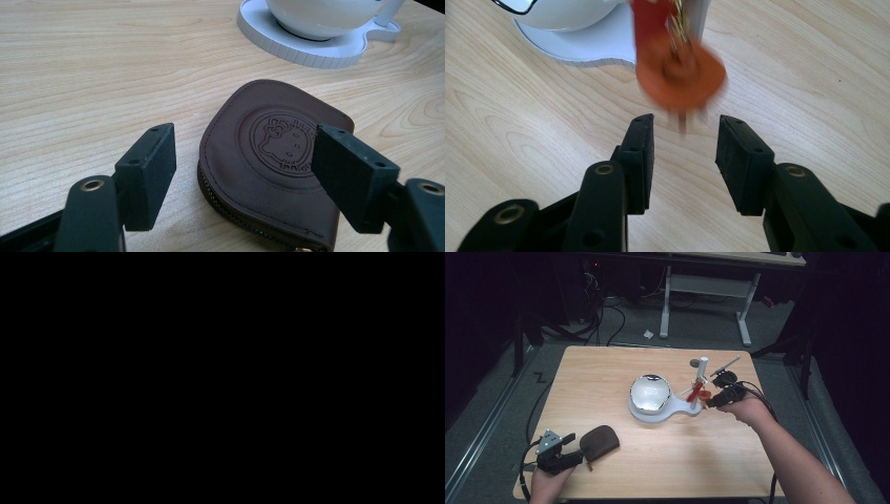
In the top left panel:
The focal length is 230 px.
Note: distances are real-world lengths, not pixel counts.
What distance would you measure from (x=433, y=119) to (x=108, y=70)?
1.020 ft

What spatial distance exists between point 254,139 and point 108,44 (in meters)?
0.173

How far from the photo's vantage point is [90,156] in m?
0.138

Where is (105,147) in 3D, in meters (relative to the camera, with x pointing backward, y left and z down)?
(-0.143, 0.073, 0.014)

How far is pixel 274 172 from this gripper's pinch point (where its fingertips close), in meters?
0.027

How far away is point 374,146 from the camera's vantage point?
0.609 feet

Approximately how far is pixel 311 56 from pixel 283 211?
0.192 m

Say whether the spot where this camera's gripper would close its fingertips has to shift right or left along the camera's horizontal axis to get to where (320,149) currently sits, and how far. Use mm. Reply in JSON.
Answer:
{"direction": "right", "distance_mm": 30}

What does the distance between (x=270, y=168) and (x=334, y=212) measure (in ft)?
0.124

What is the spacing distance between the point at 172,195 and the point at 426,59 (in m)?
0.394

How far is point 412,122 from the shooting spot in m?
0.217

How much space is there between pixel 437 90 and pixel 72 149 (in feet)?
1.214

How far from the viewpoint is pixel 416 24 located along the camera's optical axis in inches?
16.31

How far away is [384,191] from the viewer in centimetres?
6.6

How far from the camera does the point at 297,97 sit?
0.164 metres

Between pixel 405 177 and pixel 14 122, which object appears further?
pixel 405 177

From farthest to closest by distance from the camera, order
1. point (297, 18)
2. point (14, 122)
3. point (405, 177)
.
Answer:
point (297, 18) → point (405, 177) → point (14, 122)

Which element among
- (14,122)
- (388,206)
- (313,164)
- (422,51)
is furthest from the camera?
(422,51)

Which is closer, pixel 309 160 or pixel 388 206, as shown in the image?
pixel 388 206

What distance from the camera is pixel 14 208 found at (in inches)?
4.43

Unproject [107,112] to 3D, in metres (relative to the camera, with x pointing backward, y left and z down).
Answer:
(-0.162, 0.081, -0.009)

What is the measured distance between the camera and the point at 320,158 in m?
0.092

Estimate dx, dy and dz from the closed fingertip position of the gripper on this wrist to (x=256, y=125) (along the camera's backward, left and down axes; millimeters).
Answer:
(-29, -11, -7)

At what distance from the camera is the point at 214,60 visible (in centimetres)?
22.9

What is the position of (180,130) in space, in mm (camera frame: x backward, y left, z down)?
(-163, 30, 4)

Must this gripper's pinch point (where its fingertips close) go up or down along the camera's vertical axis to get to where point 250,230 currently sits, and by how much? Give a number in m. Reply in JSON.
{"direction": "down", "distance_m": 0.047}

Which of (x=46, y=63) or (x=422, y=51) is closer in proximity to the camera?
(x=46, y=63)
